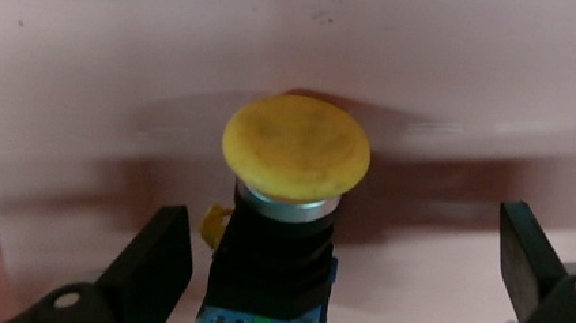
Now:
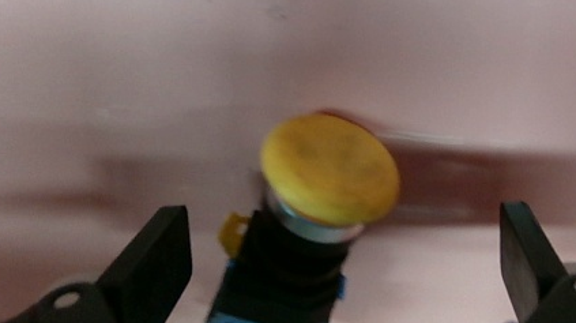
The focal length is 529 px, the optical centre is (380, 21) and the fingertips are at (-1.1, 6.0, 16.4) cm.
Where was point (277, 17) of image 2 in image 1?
[323, 21]
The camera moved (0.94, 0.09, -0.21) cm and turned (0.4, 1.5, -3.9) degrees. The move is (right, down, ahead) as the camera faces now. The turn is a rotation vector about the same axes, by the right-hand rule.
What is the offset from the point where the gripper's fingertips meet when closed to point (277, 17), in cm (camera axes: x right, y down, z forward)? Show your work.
Same point in image 1: (323, 21)
Lens distortion: small
Corrected for the turn = (323, 21) rotated by (-0.4, -1.5, 3.9) degrees = (309, 20)
Parallax in x = 309 − 277 = 32 px
Pixels from centre = 309 − 380 = -71 px
Depth = (focal length × move right − pixels from centre × move ahead) / parallax = (529 × 0.94 − (-71) × (-0.21)) / 32 = (497.26 − 14.91) / 32 = 482.35 / 32 = 15.1 cm
Right of the camera = (x − centre x) × depth / focal length = (277 − 380) × 15.1 / 529 = -2.9 cm
Down from the camera = (y − centre y) × depth / focal length = (17 − 21) × 15.1 / 529 = -0.1 cm
From the fingertips = (right, down, depth) − fingertips = (-2.9, -0.1, 15.1) − (-1.1, 6.0, 16.4) = (-1.8, -6.1, -1.3) cm
Is that point where the fingertips would close? no
